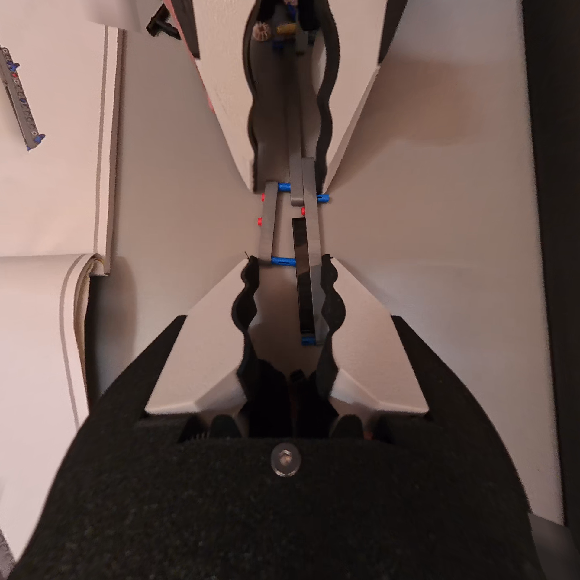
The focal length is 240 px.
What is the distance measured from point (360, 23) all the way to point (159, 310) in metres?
0.169

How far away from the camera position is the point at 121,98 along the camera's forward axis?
0.163 metres

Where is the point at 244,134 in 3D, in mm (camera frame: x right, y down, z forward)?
(-23, -78, 123)

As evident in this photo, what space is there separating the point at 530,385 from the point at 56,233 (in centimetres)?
30.1

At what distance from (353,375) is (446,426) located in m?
0.024

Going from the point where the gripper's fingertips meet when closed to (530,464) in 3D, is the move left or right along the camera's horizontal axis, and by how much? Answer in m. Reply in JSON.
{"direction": "right", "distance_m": 0.140}

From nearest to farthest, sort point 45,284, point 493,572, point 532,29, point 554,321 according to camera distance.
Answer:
1. point 493,572
2. point 45,284
3. point 554,321
4. point 532,29

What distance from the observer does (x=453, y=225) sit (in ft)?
0.523

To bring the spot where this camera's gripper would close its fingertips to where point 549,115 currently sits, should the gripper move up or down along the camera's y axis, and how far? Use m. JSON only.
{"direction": "up", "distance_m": 0.100}

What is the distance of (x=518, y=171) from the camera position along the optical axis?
0.165m

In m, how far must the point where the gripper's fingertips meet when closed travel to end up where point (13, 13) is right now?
0.255

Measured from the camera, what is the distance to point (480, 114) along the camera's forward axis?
170 millimetres

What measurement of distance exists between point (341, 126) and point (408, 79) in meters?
0.098

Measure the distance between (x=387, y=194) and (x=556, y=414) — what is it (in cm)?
16.8

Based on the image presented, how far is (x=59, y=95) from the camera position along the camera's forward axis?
158 mm

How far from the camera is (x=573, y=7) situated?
16.0 cm

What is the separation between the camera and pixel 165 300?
148 mm

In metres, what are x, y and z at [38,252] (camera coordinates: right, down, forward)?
(-0.150, -0.022, 0.145)

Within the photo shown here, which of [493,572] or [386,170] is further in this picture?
[386,170]

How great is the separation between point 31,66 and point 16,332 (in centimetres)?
17.5

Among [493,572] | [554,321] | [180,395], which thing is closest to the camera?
[493,572]

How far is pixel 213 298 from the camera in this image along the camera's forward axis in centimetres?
10.2

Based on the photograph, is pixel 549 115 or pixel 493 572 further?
pixel 549 115

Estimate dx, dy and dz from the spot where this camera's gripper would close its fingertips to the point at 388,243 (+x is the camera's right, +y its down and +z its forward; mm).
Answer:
(63, -15, 4)

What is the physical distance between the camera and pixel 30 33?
16.3 cm

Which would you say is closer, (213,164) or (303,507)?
(303,507)

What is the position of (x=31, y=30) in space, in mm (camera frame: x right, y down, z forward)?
(-173, -175, 163)
